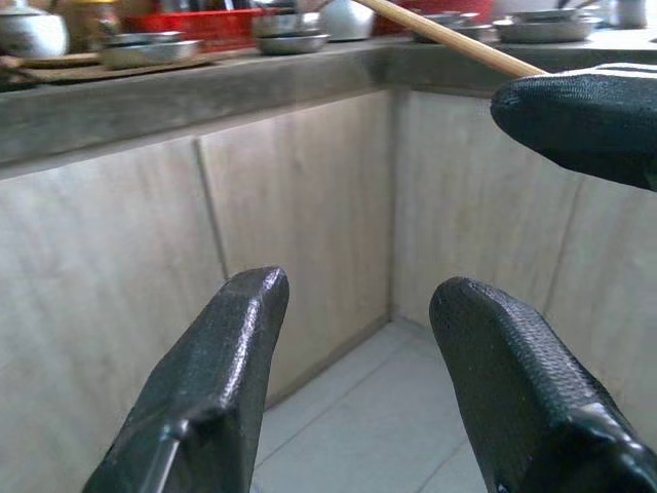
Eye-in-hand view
quick check: the point at column 276, row 198 or the point at column 201, row 183 closer to cam? Answer in a sentence. Comparing the point at column 276, row 198 with the point at column 201, row 183, the nearer to the camera is the point at column 201, row 183.
Can you tell if the point at column 550, row 189 is more than 200cm away from the camera? Write 1 for yes and 0 for no. 0
Of the point at column 280, row 77 and the point at column 575, row 96, which lies nearer to the camera? Answer in a sentence. In this photo, of the point at column 280, row 77 and the point at column 575, row 96, the one closer to the camera is the point at column 575, row 96.
Of the point at column 219, row 169 and the point at column 551, row 353, is the latter farther from the camera? Write 1 for yes and 0 for no. 0
Q: distance between the point at column 276, row 198 and the point at column 219, row 169? Answer in a sentence. A straight line from the point at column 276, row 198 to the point at column 219, row 169 would be 14.1cm long.
I need the actual distance from the point at column 280, row 77 to the point at column 201, row 183, not the on-screen one. Answer in a sentence. The point at column 201, row 183 lies at a distance from the point at column 280, row 77 of about 23.3cm.
